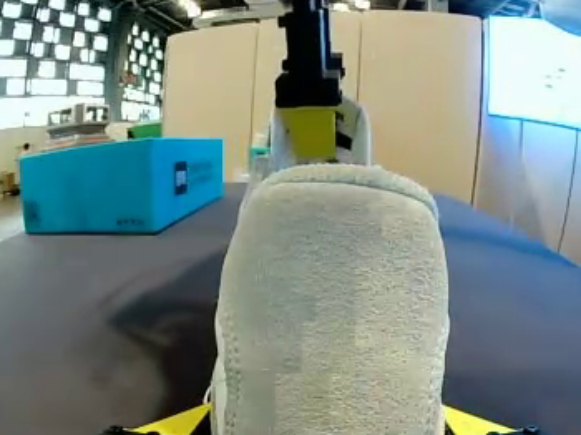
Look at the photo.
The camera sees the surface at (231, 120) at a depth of 2.56 m.
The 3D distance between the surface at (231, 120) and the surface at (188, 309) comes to 2.46 m.
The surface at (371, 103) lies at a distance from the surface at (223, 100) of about 1.10 m.
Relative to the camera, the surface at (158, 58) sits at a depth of 6.39 m.
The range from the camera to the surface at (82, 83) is 5.18 m.
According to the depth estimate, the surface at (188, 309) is 0.27 m from the camera.
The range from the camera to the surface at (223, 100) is 2.55 m.
